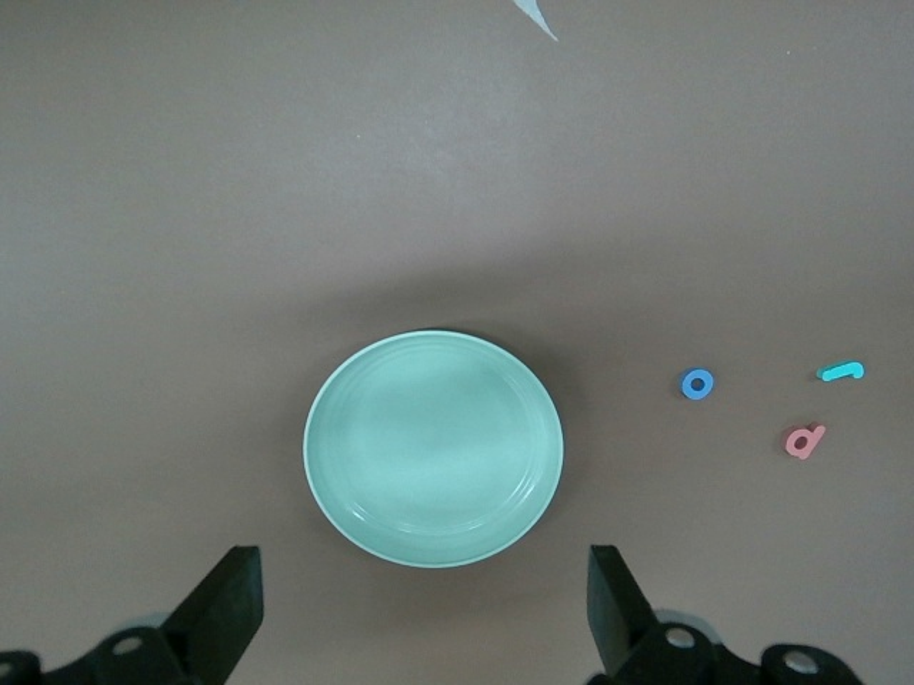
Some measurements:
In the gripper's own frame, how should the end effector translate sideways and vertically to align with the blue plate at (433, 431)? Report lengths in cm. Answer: Left by 1.2 cm, then down by 2.8 cm.
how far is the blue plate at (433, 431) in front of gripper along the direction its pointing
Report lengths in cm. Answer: Approx. 27.3 cm.
